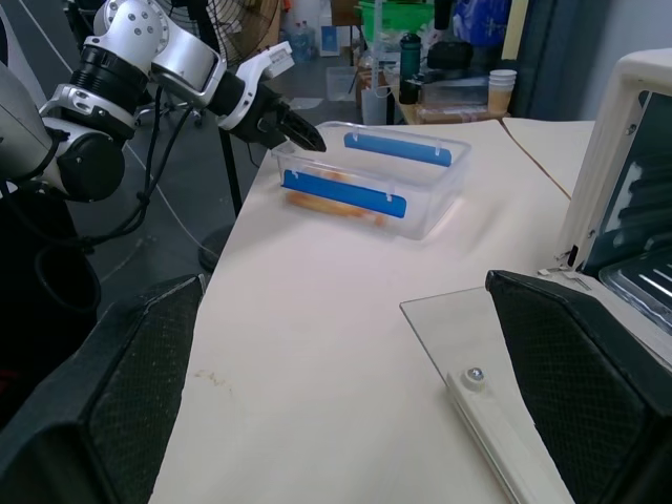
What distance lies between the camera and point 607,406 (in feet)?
0.205

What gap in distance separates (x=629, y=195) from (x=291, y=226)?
1.011 ft

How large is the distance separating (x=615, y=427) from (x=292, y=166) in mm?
414

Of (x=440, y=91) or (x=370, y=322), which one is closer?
(x=370, y=322)

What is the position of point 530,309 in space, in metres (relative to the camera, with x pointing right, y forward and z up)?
(0.041, 0.084, -0.012)

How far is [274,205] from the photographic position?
501 millimetres

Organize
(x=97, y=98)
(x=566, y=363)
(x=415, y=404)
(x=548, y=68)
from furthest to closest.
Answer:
(x=548, y=68) → (x=97, y=98) → (x=415, y=404) → (x=566, y=363)

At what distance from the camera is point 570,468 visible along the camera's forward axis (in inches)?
2.76

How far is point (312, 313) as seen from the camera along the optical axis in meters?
0.347

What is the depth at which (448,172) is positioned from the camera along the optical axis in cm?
41.2

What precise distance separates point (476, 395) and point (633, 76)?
0.701 ft

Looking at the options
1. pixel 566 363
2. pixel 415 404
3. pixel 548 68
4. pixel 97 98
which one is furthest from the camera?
pixel 548 68

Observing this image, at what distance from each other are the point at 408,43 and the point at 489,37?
8.31 inches

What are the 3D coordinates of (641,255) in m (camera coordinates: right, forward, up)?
(0.246, 0.327, -0.005)

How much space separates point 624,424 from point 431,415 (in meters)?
0.218

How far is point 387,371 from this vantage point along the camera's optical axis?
0.954 feet

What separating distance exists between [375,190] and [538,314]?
0.337 meters

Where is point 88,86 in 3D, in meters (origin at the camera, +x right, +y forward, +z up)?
(-0.209, 0.355, 0.141)

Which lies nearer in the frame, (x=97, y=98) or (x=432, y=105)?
(x=97, y=98)

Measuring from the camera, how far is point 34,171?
328mm

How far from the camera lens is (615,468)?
0.199 feet

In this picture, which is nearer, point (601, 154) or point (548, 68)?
point (601, 154)

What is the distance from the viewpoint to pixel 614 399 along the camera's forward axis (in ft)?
0.200
